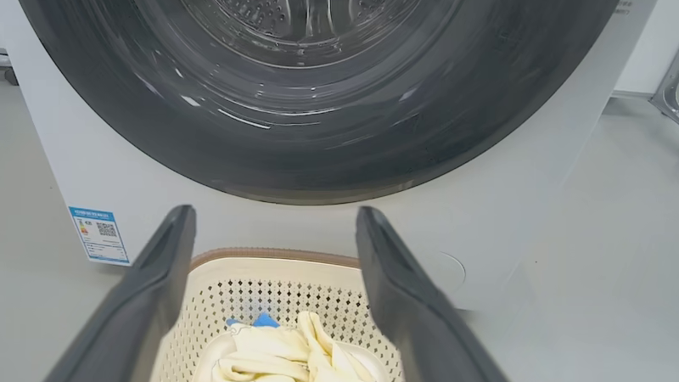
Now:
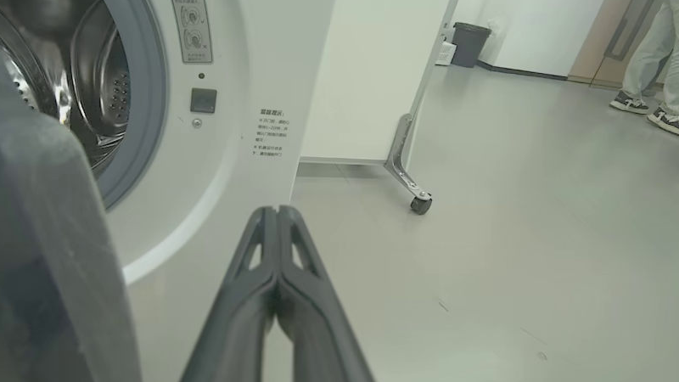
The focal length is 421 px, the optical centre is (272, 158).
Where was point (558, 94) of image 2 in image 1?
out of view
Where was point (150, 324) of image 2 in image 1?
[426, 205]
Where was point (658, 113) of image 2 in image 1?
out of view
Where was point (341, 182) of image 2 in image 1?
hidden
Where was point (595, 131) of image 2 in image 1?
out of view
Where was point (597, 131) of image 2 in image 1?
out of view
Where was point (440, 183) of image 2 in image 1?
out of view
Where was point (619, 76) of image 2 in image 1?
out of view
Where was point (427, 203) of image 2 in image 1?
out of view
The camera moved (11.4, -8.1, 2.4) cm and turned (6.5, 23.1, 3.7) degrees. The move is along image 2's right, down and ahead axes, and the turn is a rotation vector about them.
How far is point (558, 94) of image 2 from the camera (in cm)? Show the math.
Same point in image 1: out of view, so can't triangulate
Estimated depth ≈ 285.7 cm
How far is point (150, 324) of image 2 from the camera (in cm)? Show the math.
Same point in image 1: (426, 205)
Lens distortion: small
With the camera's turn undone = (426, 205) rotated by (-6.5, -23.1, -3.7) degrees = (255, 246)
Parallax in x = 255 − 150 = 105 px
Pixels from centre = 255 − 272 = -17 px
Depth = (focal length × move right − pixels from centre × move ahead) / parallax = (421 × 11.4 − (-17) × 2.4) / 105 = (4799.4 − (-40.8)) / 105 = 4840.2 / 105 = 46.1 cm
